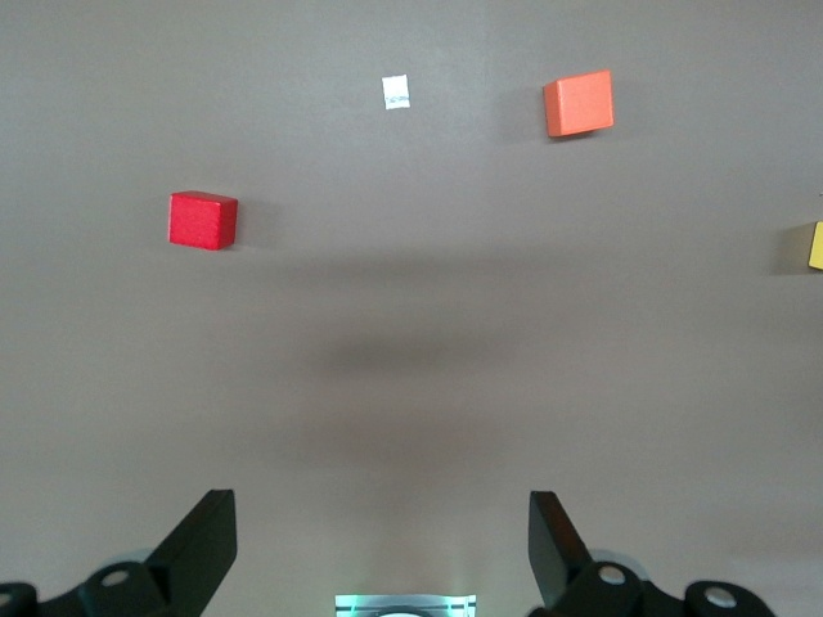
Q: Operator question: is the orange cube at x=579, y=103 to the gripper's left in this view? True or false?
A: False
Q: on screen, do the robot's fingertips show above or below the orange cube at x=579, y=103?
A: Below
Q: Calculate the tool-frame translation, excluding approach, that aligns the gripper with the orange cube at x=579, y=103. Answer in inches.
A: right: 6.4, up: 9.1
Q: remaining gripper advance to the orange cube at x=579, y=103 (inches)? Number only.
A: 12.5
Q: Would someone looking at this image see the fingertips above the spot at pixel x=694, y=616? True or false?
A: True
